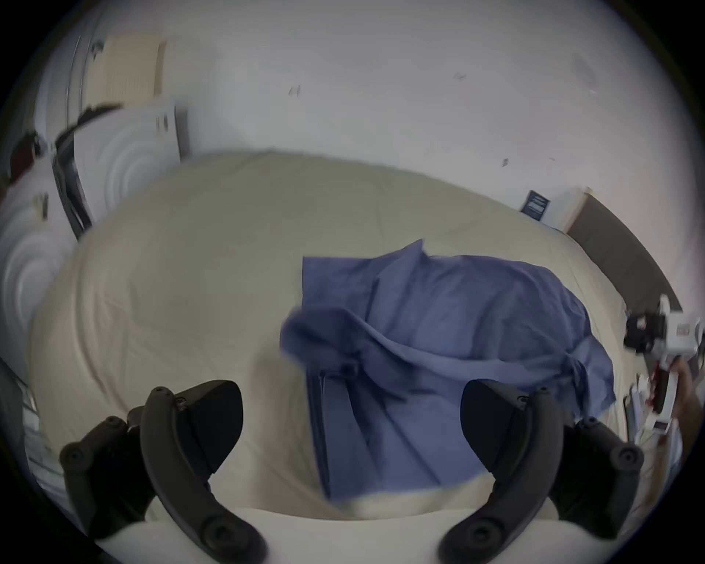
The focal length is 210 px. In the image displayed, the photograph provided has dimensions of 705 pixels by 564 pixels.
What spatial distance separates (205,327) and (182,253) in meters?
0.22

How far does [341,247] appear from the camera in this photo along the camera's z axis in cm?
37.4

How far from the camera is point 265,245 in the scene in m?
0.36

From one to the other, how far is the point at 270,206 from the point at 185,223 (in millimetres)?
241

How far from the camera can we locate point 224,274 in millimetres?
299

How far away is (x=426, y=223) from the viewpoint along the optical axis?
0.49 meters

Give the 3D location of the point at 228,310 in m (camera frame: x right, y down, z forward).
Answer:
(-0.170, 0.038, 0.251)

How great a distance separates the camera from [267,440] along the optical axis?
15.3 cm

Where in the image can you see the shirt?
[438, 343]

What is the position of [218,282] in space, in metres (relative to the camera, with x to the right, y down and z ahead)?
(-0.212, -0.001, 0.285)

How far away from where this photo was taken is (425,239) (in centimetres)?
42.5

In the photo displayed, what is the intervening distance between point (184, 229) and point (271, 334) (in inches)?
15.89

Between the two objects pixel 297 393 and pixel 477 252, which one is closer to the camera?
pixel 297 393

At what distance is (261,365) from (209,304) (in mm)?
129

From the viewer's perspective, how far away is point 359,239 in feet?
1.31

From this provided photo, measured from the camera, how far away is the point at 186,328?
0.721ft

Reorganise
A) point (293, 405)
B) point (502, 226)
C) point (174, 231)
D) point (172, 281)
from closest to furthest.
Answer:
point (293, 405), point (172, 281), point (174, 231), point (502, 226)

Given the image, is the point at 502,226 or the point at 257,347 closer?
the point at 257,347
